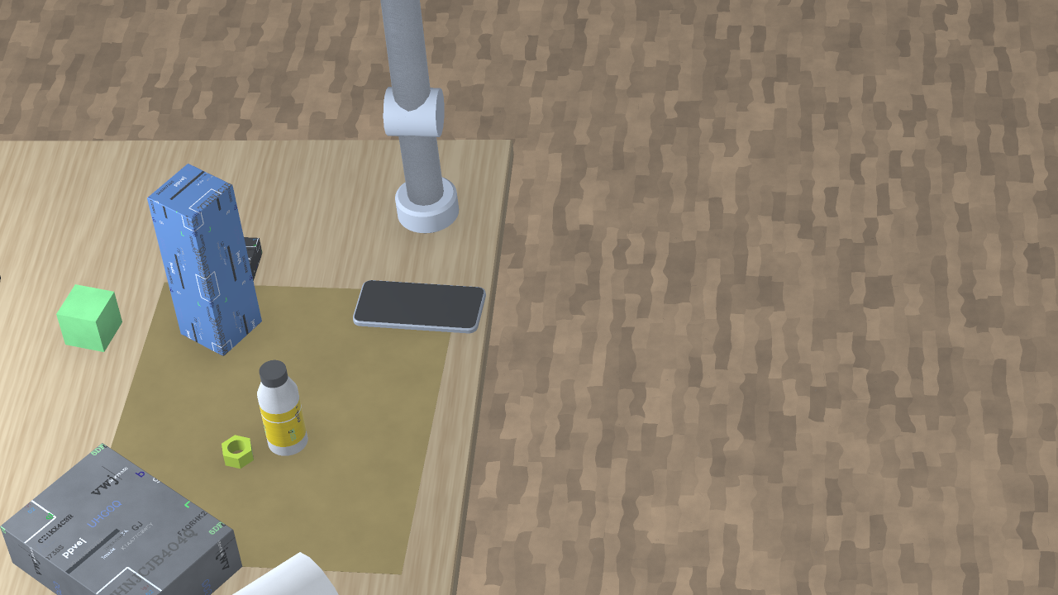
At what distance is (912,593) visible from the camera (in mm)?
3620

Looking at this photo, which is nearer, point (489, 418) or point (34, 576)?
point (34, 576)

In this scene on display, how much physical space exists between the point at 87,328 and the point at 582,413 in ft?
3.92

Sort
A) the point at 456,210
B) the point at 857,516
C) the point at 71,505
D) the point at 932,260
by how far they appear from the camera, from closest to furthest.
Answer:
the point at 71,505 < the point at 456,210 < the point at 857,516 < the point at 932,260

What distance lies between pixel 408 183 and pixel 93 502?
58.2 cm

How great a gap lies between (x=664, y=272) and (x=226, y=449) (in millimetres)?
1488

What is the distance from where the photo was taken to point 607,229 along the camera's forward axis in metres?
4.22

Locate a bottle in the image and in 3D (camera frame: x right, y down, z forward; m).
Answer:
(281, 410), at (-0.273, 0.124, 2.732)

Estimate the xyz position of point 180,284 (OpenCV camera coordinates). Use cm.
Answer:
(-40.1, -1.5, 285.8)

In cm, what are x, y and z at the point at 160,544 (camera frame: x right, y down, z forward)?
(-38.9, 26.1, 262.2)

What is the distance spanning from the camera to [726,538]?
146.47 inches

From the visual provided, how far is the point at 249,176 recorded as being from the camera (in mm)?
3127

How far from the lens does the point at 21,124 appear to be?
4538 mm

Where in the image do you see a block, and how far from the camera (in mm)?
(89, 318), 2892 mm

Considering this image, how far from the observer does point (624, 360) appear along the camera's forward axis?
3998mm

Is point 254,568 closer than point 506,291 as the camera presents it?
Yes

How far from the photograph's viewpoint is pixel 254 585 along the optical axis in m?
2.26

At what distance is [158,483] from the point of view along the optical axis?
268.3 cm

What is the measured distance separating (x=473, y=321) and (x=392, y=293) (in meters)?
0.11
